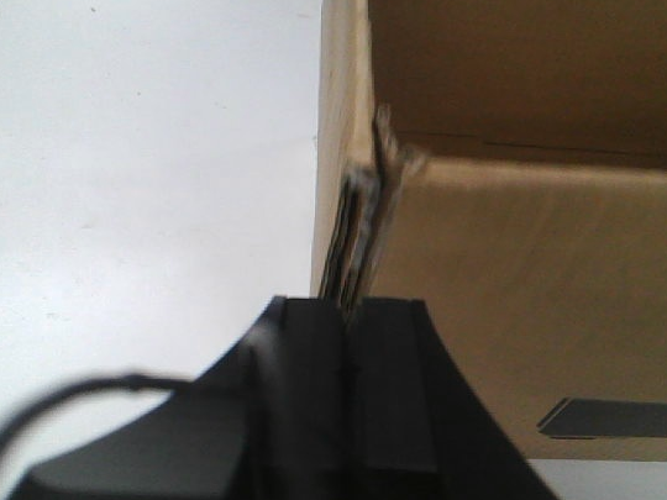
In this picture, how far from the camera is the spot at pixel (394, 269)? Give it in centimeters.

Around 14.3 cm

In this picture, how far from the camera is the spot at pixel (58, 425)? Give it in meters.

Around 0.371 m

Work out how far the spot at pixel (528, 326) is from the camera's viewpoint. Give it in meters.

Around 0.179 m

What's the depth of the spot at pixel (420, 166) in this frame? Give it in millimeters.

Around 117 mm

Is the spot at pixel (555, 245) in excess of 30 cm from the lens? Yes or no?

No

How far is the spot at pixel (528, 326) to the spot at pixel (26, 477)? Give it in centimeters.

Around 14.6 cm

